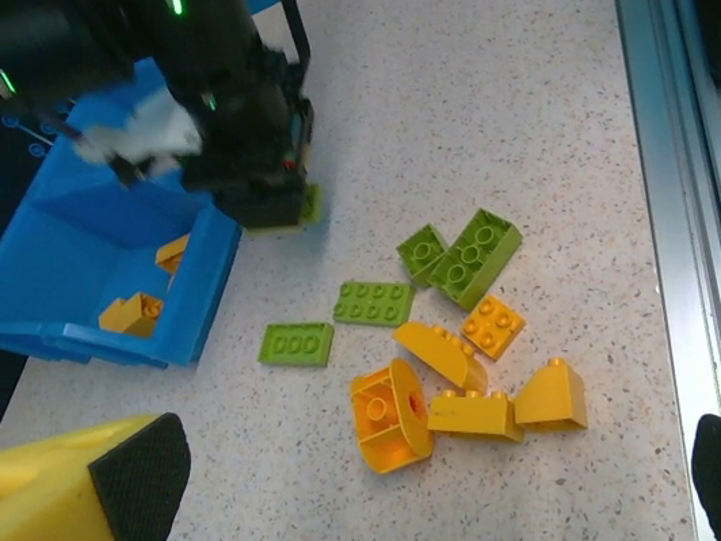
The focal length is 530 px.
<question>Should the robot shift its gripper right or left to make more space between the gripper and the orange lego @ (x=493, y=326)?</question>
<answer>Left</answer>
<question>Is the lime-green lego @ (x=469, y=266) located left or right of the gripper in the camera view?</question>
<answer>Right</answer>
<question>If the gripper travels 0.11 meters the way it's pointing, do its fingertips stop short of the point level with the orange lego @ (x=493, y=326)?</question>
<answer>Yes</answer>
